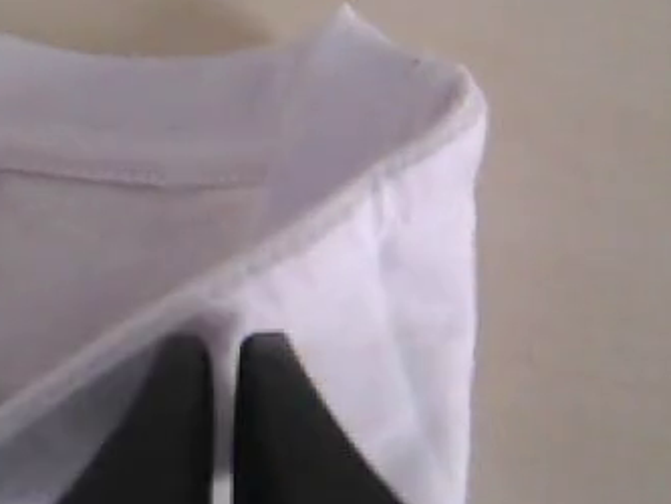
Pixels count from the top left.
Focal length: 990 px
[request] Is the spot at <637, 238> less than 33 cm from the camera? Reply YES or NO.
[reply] YES
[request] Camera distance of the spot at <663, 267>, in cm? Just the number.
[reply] 16.1
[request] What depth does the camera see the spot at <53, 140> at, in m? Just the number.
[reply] 0.171
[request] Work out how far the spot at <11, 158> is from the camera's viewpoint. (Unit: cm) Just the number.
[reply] 17.1
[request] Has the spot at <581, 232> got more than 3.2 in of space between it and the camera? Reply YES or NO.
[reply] YES
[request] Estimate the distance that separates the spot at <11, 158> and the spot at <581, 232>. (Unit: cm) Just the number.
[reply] 9.7
